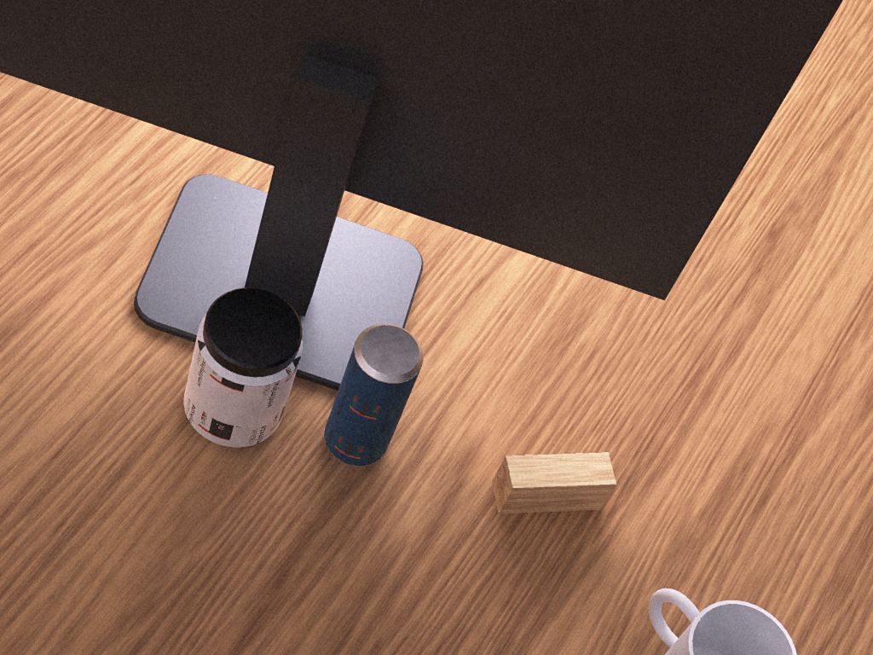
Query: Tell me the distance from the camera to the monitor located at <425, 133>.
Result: 1.27 metres
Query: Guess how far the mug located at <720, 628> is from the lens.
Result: 1.32 metres
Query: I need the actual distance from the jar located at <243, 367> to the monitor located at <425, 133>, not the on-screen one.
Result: 0.22 metres
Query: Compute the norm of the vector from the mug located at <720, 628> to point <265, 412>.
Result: 0.39 metres
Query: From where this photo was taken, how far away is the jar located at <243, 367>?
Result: 1.26 metres
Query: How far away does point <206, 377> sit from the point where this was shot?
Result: 1.29 metres
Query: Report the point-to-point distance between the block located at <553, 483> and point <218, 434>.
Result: 0.27 metres
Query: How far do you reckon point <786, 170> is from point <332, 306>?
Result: 0.51 metres
